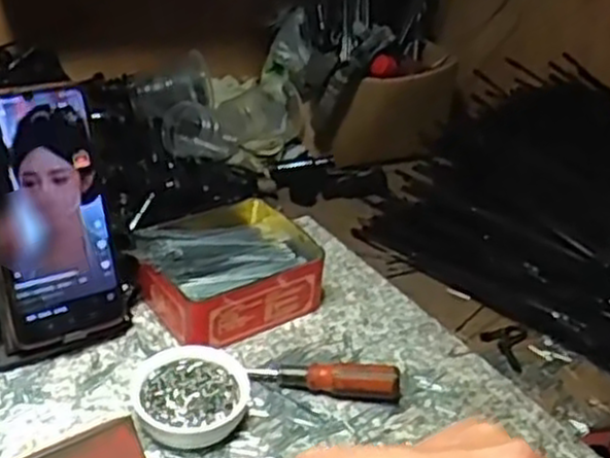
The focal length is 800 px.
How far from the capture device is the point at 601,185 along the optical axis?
666 millimetres

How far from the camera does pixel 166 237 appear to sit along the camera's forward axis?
612 mm

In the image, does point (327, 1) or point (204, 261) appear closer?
point (204, 261)

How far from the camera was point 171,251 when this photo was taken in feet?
1.959

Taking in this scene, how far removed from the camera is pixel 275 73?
2.817 ft

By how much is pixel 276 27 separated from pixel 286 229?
29.9 centimetres

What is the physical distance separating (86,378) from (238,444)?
4.64 inches

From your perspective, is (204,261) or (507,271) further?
(507,271)

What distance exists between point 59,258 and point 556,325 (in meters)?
0.385

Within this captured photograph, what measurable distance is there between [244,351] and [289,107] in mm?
357

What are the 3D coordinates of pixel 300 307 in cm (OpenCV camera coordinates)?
(-0.4, 6.0, 60.4)

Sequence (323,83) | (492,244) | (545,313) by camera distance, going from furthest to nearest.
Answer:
1. (323,83)
2. (492,244)
3. (545,313)

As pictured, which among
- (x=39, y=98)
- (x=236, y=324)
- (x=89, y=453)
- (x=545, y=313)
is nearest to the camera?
(x=89, y=453)

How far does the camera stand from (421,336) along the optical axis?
605 mm

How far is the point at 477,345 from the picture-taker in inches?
25.53

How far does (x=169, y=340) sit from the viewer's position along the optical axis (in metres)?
0.577

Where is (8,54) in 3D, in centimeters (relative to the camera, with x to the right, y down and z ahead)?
(-27.3, -16.1, 73.4)

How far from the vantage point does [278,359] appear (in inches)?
22.44

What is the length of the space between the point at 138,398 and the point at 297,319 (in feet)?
0.505

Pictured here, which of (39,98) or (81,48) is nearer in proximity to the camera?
(39,98)

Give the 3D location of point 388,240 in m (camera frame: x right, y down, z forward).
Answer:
(0.081, 0.011, 0.768)

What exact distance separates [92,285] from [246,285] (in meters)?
0.108

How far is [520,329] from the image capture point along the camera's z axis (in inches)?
26.28
